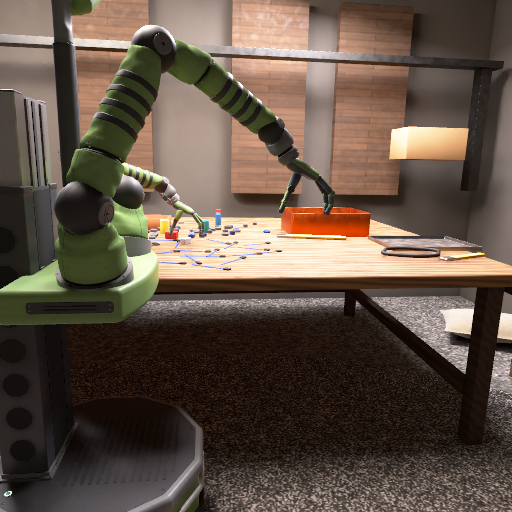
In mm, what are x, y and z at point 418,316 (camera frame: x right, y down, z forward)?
(1254, 467, 3287)

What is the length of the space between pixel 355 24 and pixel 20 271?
3052 mm

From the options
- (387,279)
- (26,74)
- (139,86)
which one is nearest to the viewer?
(139,86)

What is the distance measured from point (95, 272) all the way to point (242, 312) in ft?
7.91

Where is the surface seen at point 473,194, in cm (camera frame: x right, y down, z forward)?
(186.1, -52.6, 364.5)

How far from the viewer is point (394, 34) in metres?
3.21

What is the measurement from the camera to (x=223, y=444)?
5.688 feet

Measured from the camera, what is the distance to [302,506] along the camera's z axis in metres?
1.43

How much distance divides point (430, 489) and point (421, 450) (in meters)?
0.22

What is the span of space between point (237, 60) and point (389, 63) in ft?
3.60

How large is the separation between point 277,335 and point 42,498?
6.221 ft

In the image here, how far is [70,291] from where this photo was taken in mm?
935

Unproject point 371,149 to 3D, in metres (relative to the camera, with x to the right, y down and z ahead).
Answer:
(0.915, -0.844, 3.375)

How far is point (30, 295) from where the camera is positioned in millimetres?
922

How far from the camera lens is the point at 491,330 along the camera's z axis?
165.6 cm

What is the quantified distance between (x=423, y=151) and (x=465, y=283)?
173.2 cm

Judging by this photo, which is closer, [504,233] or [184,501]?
[184,501]

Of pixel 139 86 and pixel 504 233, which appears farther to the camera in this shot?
pixel 504 233

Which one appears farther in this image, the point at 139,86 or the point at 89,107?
the point at 89,107

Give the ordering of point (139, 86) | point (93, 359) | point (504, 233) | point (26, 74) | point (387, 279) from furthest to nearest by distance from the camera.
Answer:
point (504, 233) > point (26, 74) > point (93, 359) > point (387, 279) > point (139, 86)

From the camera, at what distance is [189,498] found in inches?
47.91

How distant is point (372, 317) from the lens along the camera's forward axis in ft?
10.64

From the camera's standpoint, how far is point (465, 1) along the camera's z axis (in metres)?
3.32
